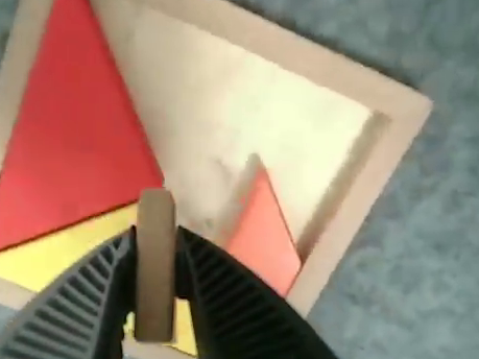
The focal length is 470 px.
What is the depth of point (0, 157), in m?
0.148
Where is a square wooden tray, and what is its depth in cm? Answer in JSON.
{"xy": [226, 87], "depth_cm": 14.3}
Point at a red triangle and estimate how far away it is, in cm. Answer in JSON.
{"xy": [80, 161], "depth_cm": 14.6}
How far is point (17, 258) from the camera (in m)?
0.158
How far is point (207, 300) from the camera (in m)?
0.099
